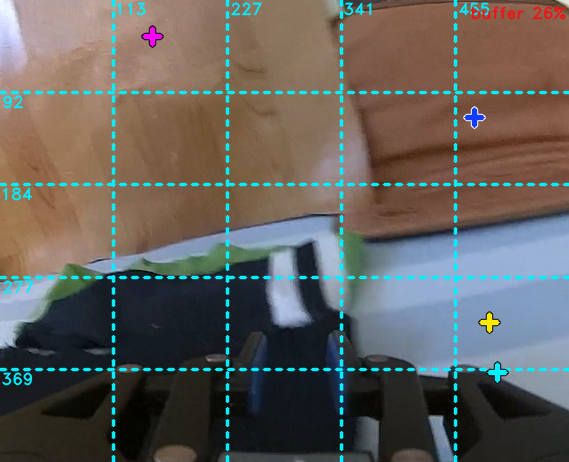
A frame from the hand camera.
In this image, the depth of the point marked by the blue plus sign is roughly 17 inches.
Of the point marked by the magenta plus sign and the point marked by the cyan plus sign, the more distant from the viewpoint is the point marked by the magenta plus sign.
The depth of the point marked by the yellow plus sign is 8 inches.
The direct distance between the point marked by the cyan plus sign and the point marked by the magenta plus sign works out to 20 inches.
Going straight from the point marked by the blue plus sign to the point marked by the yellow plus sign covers 12 inches.
